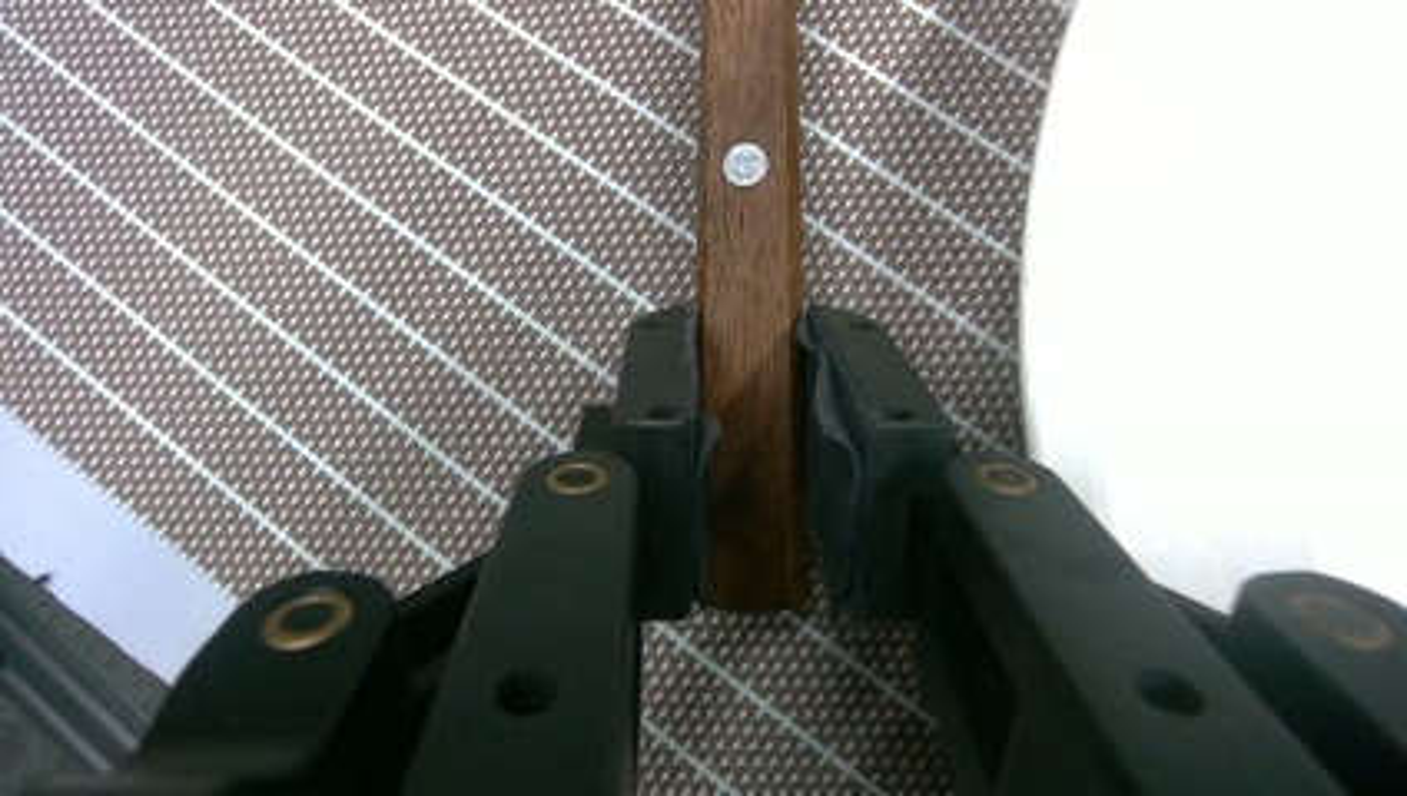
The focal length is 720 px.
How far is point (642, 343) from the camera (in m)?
0.092
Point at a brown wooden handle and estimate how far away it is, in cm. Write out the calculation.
Location: (751, 233)
Endpoints: (698, 305), (801, 304)
Apparent size = √((801 - 698)² + (305 - 304)²) = 103 px
Actual size ≈ 1.4 cm
Distance = focal length × actual size / apparent size = 720 × 1.4 / 103 = 9.8 cm
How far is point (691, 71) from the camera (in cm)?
11.6
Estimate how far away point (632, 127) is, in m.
0.116
